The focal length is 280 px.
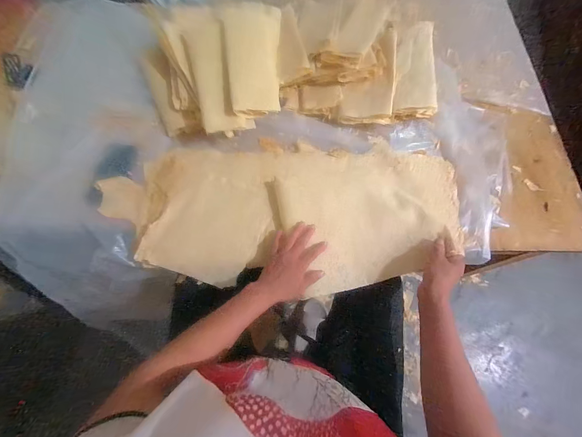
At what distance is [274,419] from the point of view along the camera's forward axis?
249 mm

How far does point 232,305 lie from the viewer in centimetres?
48.3

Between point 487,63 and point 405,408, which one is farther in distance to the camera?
point 487,63

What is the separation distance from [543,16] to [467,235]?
1.441 meters

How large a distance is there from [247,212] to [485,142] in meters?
0.602

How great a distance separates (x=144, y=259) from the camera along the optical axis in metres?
0.610

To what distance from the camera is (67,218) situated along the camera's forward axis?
64.6cm

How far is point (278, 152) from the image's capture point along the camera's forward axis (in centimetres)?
71.1

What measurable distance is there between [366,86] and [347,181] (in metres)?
0.271

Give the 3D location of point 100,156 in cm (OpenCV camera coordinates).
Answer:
(-45.7, -14.8, 66.7)

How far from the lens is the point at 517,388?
37.71 inches

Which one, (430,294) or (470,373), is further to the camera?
(430,294)

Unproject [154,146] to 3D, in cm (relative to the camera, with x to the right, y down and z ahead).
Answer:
(-34.9, -18.4, 71.4)

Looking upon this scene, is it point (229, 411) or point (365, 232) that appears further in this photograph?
point (365, 232)

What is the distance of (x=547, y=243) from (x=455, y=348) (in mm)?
401

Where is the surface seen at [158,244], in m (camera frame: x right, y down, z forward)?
(-0.296, 0.058, 0.624)

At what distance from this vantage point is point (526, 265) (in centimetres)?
101.7

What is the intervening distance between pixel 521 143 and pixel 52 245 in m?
1.204

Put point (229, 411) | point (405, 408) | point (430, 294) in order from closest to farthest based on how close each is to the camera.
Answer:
1. point (229, 411)
2. point (430, 294)
3. point (405, 408)

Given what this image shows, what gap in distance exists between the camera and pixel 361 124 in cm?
72.6

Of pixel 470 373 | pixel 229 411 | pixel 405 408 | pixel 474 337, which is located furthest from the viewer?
pixel 474 337

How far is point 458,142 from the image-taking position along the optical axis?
0.706 meters

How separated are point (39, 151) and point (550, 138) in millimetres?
1253
